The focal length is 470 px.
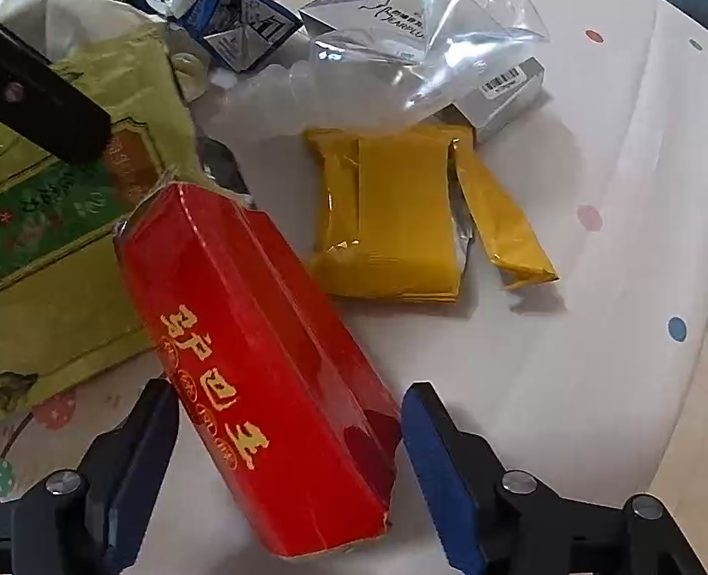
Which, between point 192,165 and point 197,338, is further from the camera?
point 192,165

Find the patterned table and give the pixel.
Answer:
(609,184)

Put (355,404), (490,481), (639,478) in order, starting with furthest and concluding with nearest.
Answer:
(639,478), (355,404), (490,481)

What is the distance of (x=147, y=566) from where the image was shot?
11.3cm

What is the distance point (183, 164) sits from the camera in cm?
13.0

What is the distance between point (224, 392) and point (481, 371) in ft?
0.276

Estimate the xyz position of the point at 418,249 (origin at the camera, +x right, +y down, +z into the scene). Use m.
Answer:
(0.020, -0.012, 0.141)

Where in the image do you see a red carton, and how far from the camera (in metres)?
(262, 350), 0.093 metres

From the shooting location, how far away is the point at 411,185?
5.95 inches

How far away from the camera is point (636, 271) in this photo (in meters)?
0.162

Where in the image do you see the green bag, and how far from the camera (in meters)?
(20,244), 0.110 meters

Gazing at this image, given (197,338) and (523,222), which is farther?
(523,222)

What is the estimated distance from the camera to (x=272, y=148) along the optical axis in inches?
7.01

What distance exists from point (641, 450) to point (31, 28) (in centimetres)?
26.3

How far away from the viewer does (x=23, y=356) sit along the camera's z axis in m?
0.120

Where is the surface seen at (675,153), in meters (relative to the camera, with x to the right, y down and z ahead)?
(0.168, -0.066, 0.191)

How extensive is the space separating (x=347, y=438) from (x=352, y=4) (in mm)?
190

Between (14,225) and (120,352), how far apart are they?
0.177 feet

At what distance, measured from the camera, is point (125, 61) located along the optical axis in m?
0.121

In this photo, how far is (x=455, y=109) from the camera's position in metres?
0.176
